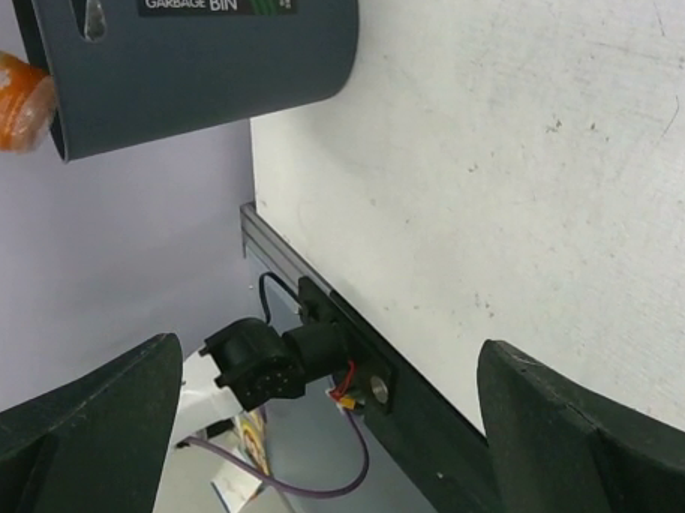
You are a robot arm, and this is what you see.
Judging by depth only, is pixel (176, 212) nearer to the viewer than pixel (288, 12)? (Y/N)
N

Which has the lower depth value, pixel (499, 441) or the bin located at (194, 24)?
pixel (499, 441)

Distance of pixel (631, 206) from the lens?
approximately 0.316 m

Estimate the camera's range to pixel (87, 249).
approximately 0.778 m

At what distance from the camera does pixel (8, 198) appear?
approximately 0.696 m

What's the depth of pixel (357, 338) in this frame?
approximately 0.629 m

